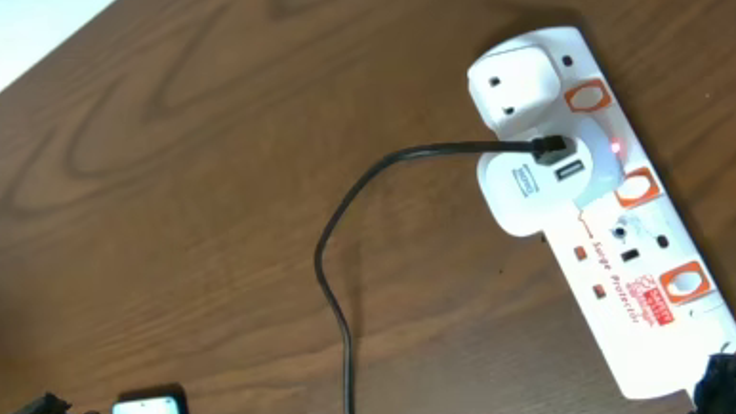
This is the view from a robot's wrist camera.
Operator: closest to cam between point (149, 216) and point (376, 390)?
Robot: point (376, 390)
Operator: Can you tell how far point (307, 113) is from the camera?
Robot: 43.7cm
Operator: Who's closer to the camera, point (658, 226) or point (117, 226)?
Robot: point (658, 226)
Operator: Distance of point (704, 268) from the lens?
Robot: 31.5cm
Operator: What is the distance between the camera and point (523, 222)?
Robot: 31.8cm
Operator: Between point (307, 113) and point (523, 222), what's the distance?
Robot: 18.6cm
